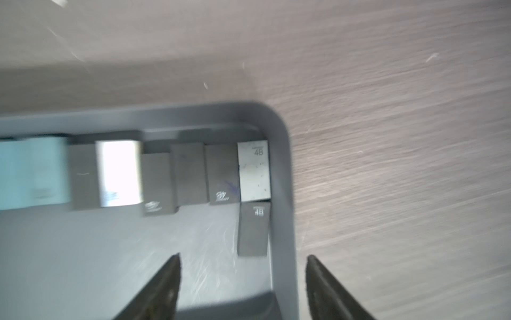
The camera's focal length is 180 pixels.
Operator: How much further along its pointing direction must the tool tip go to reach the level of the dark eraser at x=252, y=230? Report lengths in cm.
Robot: approx. 5.1 centimetres
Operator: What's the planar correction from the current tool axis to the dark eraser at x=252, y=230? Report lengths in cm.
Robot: right by 0.3 centimetres, then down by 3.1 centimetres
